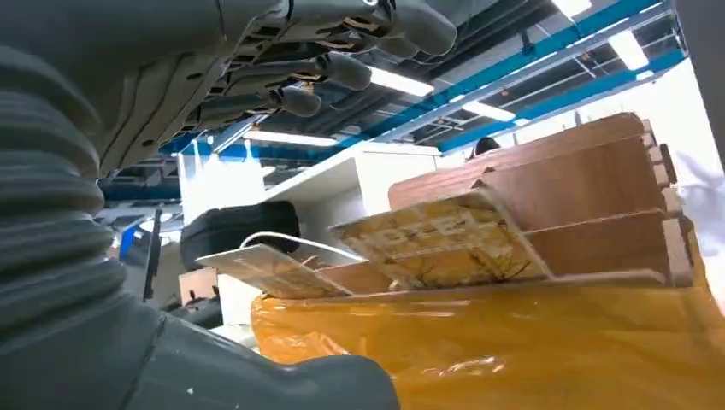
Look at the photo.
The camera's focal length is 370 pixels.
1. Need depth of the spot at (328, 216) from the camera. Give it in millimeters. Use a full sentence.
The distance from the camera to the spot at (328, 216) is 772 mm.
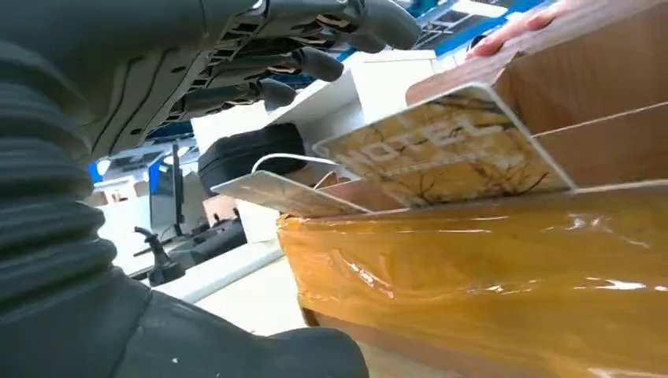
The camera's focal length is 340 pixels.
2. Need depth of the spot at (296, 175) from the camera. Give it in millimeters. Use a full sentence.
The distance from the camera to the spot at (296, 175) is 761 mm.
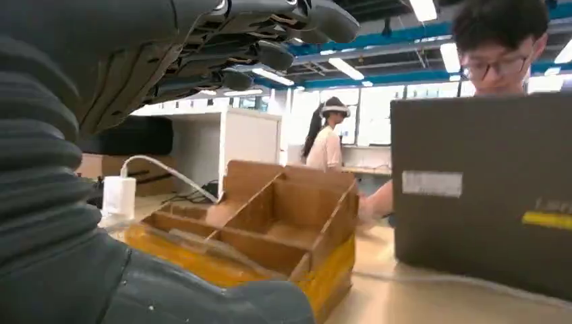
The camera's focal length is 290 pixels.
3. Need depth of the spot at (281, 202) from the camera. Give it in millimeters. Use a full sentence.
The distance from the camera to the spot at (281, 202) is 324 mm.
